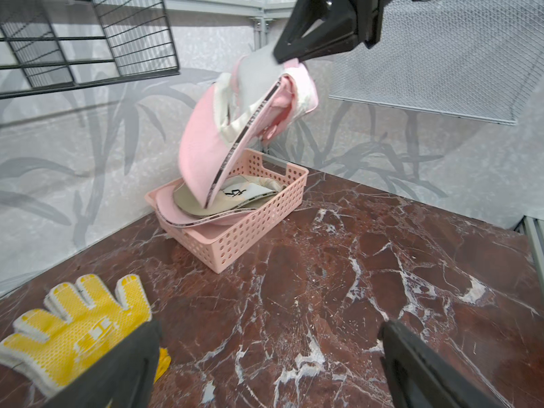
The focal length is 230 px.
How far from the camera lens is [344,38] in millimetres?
222

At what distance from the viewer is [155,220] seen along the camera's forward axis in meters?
0.518

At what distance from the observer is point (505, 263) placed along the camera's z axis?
16.53 inches

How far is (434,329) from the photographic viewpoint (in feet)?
1.071

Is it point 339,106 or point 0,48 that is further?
point 339,106

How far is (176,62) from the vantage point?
11.86 inches

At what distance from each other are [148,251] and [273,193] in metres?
0.267

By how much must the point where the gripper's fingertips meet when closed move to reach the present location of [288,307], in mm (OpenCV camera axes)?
(26, 99, 258)

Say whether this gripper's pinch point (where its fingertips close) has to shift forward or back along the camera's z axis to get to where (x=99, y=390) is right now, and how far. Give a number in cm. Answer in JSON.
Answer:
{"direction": "back", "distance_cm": 3.2}

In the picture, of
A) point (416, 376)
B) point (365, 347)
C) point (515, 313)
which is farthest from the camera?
point (515, 313)

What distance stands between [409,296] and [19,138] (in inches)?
26.27

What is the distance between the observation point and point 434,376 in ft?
0.218

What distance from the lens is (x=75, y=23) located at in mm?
368

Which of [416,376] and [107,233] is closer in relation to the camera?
[416,376]

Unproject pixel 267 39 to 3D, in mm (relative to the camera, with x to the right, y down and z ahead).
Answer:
(-13, -463, 688)

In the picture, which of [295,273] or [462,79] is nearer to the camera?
[295,273]

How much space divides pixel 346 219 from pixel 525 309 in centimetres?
29.9

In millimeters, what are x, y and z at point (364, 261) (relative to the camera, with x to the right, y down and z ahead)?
(170, 99, 425)

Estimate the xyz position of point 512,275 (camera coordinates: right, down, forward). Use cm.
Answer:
(41.5, 11.6, 39.9)

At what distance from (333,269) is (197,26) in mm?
596

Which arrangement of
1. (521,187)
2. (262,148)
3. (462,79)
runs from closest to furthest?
(462,79) < (521,187) < (262,148)

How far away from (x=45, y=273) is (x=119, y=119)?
0.986 ft

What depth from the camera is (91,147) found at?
0.444 metres

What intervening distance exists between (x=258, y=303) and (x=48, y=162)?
0.430 m

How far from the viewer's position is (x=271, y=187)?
54.1cm

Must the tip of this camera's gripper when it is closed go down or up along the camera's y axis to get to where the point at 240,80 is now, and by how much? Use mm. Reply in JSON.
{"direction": "up", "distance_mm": 190}

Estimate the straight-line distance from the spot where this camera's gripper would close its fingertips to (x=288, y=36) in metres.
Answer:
0.251
